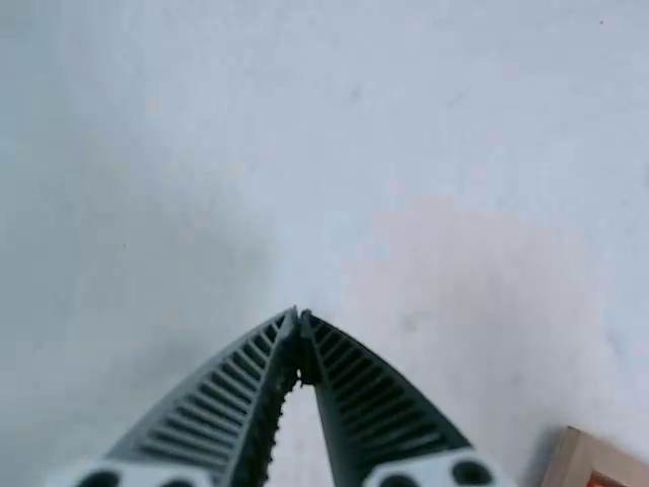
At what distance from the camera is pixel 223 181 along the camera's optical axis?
15.7cm

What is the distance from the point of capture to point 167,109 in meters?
0.16

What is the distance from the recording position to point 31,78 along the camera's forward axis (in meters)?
0.15

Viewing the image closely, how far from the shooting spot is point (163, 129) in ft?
0.52

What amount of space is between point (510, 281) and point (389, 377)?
8.4cm

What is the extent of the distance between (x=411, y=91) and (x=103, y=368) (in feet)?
0.46

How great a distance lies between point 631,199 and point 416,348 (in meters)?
0.10

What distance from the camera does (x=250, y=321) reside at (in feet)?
0.50

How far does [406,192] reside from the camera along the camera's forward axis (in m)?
0.16

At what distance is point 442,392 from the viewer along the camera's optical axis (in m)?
0.16

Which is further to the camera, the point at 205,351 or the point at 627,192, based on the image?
the point at 627,192

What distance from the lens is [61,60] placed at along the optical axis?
15.7 centimetres

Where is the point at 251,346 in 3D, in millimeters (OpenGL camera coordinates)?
(-18, -25, -111)

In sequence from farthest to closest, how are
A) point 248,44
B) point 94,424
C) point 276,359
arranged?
point 248,44
point 94,424
point 276,359

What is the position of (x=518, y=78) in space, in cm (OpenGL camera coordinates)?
(7.3, 6.2, -17.4)

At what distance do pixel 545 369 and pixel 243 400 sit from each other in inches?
4.52

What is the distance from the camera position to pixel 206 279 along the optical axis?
0.15 meters

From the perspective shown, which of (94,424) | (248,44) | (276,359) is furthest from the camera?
(248,44)

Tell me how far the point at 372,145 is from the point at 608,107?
0.09 meters

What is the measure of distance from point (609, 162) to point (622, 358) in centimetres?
7.2

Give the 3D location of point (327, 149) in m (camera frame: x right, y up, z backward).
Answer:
(0.001, 0.033, -0.163)

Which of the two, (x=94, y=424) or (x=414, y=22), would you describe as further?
(x=414, y=22)

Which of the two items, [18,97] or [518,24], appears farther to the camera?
[518,24]
